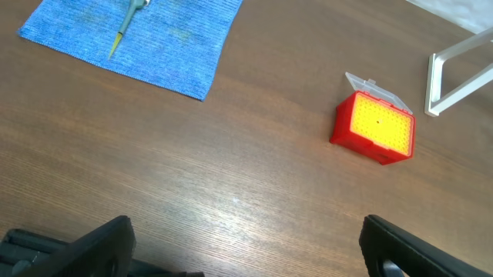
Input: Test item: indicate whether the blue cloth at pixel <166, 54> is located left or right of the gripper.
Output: left
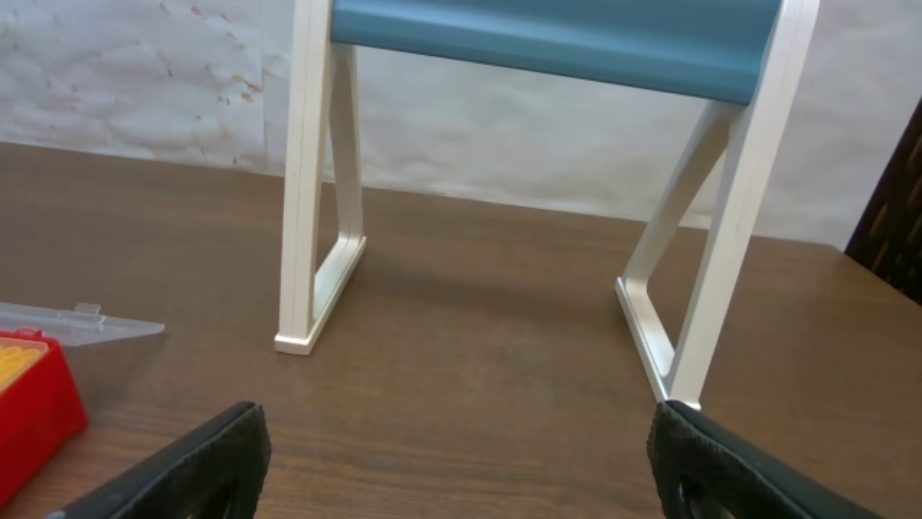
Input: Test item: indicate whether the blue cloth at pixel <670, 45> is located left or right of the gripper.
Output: right
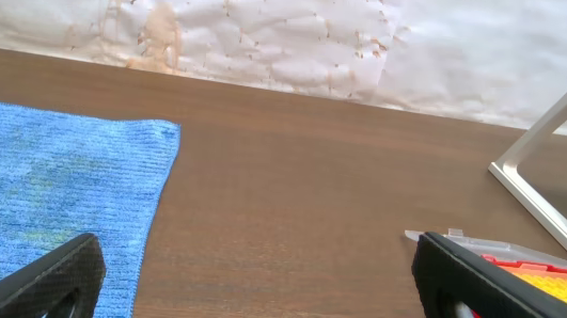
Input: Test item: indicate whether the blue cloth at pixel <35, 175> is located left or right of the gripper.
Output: left
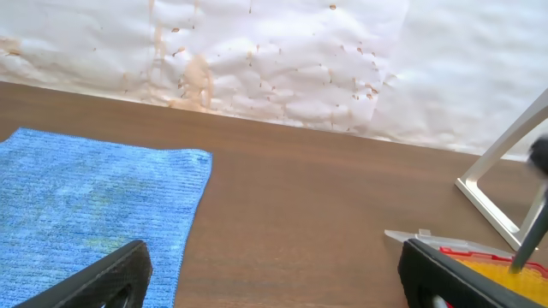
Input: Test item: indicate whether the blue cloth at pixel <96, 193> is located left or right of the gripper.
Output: left
